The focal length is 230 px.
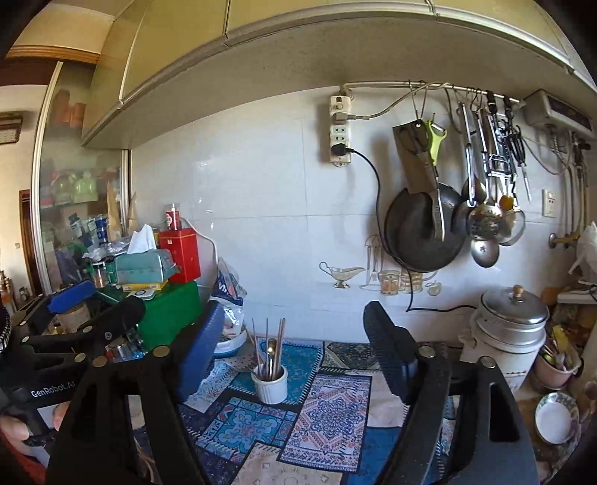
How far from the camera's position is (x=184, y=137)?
2.477 ft

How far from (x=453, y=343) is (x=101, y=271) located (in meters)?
1.294

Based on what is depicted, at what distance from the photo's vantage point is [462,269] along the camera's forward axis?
1.741 ft

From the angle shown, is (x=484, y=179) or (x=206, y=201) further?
(x=206, y=201)

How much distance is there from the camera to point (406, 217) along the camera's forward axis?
1.625 ft

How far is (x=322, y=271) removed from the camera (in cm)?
67.8

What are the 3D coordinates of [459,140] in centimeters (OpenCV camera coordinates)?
(46.0, -29.1, 45.9)

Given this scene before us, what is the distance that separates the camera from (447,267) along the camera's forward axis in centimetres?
54.6

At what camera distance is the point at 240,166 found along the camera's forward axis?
0.700 m

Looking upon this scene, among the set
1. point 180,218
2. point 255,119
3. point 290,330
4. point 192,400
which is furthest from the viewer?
point 180,218

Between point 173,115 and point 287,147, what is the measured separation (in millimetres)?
431

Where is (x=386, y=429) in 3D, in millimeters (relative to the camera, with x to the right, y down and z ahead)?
(225, 435, 381)

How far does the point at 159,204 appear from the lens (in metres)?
0.859

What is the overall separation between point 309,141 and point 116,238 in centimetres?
82.5

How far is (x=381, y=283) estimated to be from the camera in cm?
62.4

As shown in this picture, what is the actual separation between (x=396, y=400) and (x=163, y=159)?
1.180 metres

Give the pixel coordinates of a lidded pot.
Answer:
[509,321]

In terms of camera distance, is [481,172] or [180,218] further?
[180,218]
